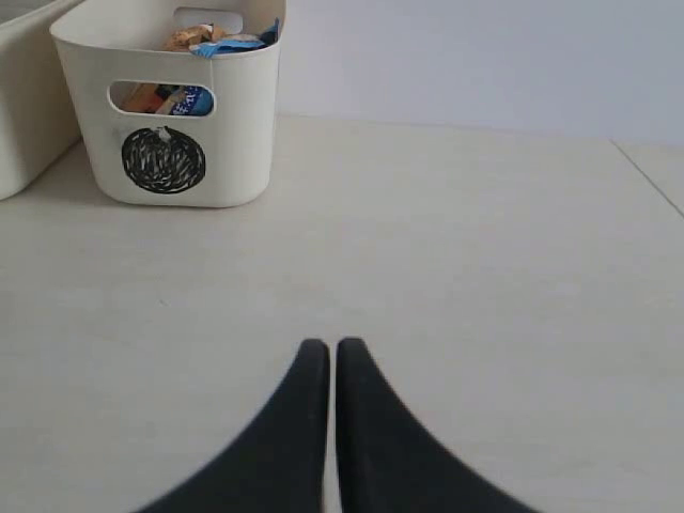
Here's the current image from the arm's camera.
Operator: Estimate how much forward motion is left before the fingertips draw level with the circle bin at (x=217, y=166). [meters]
Robot: 0.336 meters
Operator: Relative to the TCP, is the circle bin at (x=217, y=166) off to the right? (Y/N)
Robot: N
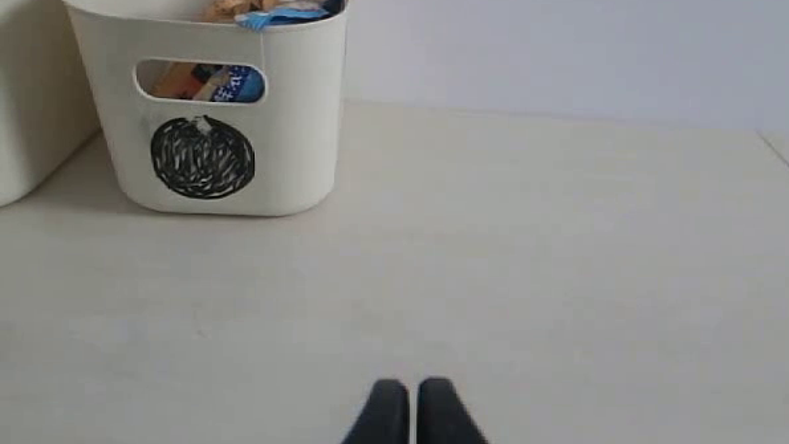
Operator: Estimate how much forward motion is left before the fingertips draw level with the circle bin at (x=269, y=165). [meters]
Robot: 0.336 meters
Operator: Relative to the TCP, is the circle bin at (x=269, y=165) off to the right? (Y/N)
Robot: N
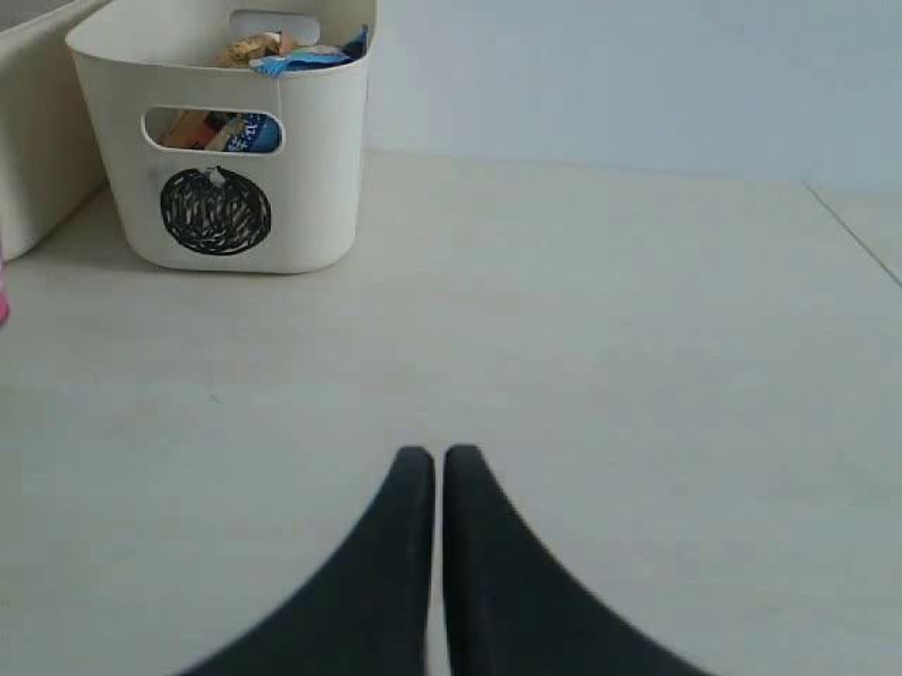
Operator: Estimate how much forward motion is left before the fingertips draw level with the circle bin at (x=276, y=211). [meters]
Robot: 0.334 meters
Operator: Relative to the TCP, is the circle bin at (x=276, y=211) off to the right? (Y/N)
Robot: N
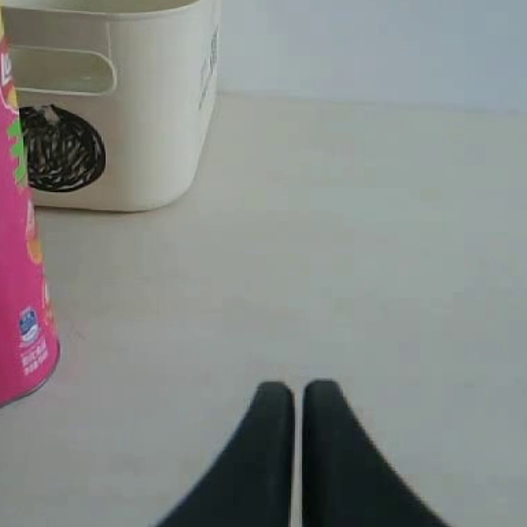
Operator: Estimate how much forward motion is left before the fingertips draw level with the circle bin at (x=113, y=25). [meters]
Robot: 0.301 meters
Operator: Relative to the TCP, is the circle bin at (x=113, y=25) off to the right? (Y/N)
Robot: N
